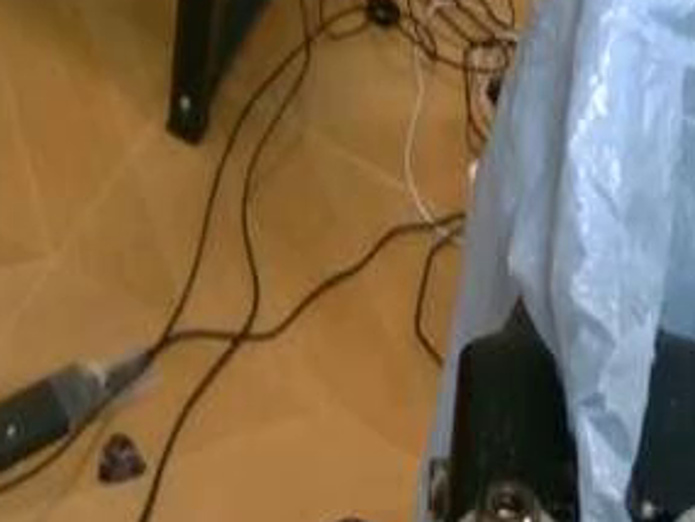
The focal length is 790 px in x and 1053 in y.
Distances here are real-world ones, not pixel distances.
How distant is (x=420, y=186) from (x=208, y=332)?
44.4 centimetres

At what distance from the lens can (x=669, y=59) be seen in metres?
0.110

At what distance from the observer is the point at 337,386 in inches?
45.53

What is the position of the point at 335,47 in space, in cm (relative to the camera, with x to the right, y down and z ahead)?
(-1.2, -30.1, 155.6)

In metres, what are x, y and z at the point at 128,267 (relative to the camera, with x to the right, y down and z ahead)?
(-0.293, 0.009, 1.187)

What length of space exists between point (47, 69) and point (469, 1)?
0.855 metres

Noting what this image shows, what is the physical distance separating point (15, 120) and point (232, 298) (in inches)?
14.76

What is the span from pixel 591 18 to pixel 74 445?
39.73 inches

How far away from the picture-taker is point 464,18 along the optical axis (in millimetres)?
1719

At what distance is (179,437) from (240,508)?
106 millimetres

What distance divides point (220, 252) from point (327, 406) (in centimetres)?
24.7

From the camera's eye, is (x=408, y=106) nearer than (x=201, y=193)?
No

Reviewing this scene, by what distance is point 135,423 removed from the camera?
1.065 m

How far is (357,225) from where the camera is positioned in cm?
133.1

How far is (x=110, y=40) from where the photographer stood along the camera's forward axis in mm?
1422

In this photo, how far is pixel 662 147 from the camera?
10.6 cm

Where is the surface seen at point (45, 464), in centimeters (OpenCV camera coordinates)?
(-34.5, 18.2, 101.3)

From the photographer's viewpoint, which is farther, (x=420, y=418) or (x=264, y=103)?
(x=264, y=103)

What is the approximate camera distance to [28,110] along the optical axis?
1298mm

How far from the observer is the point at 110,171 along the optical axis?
1.274m
